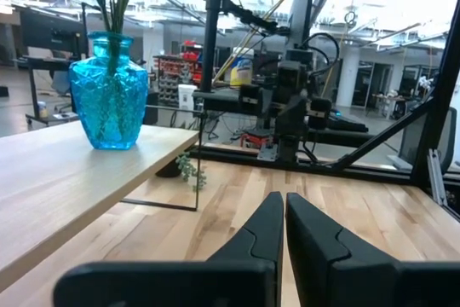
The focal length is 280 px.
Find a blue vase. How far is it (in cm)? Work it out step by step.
Pixel: (108, 79)
Opposite edges: (108, 32), (108, 148)
Size in pixels = 148 - 32 = 116 px
Actual size ~ 12.8 cm
Depth = focal length * actual size / size in pixels = 280 * 12.8 / 116 = 30.9 cm
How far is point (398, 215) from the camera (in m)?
0.56
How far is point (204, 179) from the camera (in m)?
0.62
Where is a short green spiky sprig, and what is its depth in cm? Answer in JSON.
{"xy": [187, 170], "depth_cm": 61.5}
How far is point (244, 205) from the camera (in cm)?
53.3
